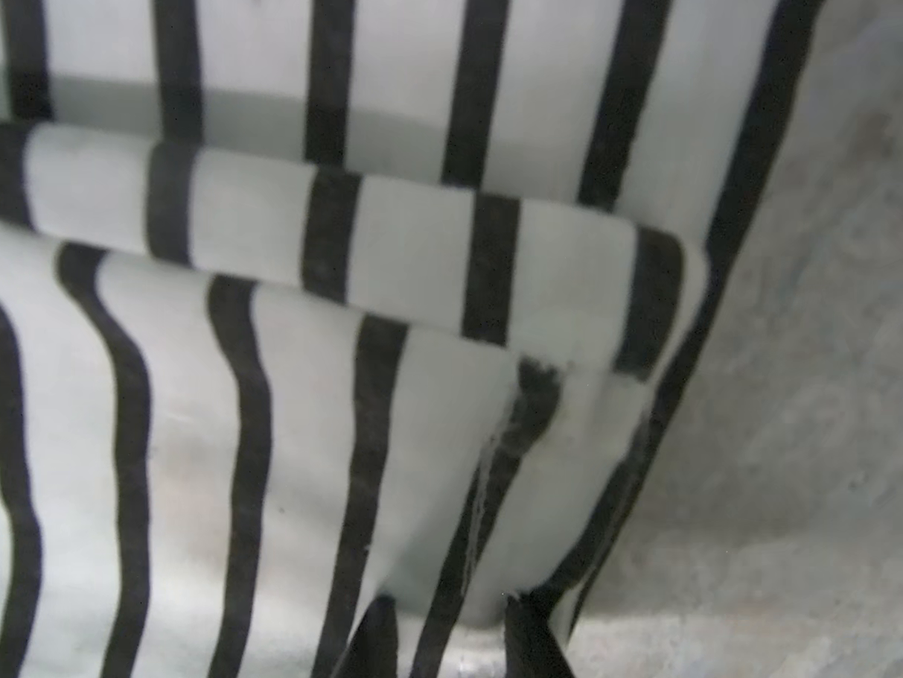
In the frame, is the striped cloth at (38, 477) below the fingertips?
no

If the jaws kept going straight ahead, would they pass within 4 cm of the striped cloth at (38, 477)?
no

